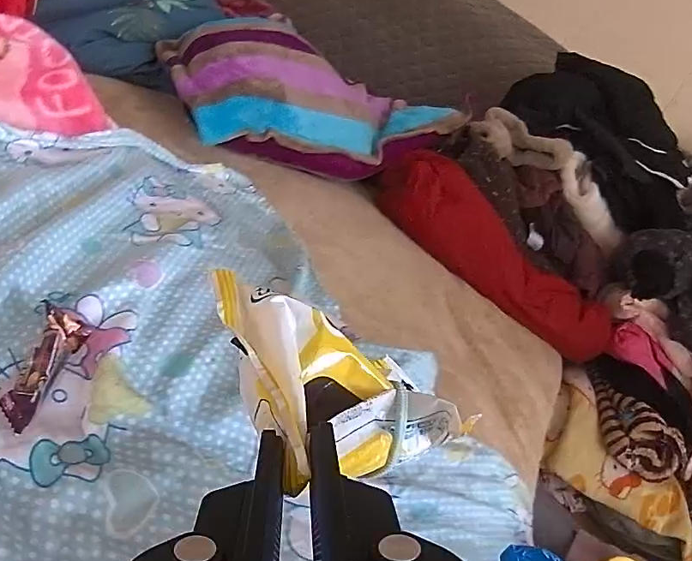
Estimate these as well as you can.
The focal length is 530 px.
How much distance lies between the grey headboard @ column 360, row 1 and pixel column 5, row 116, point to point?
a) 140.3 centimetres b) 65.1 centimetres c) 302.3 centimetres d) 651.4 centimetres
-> a
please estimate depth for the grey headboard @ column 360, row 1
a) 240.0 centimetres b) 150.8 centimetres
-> b
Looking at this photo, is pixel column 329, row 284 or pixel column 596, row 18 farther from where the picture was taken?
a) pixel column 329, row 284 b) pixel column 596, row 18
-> b
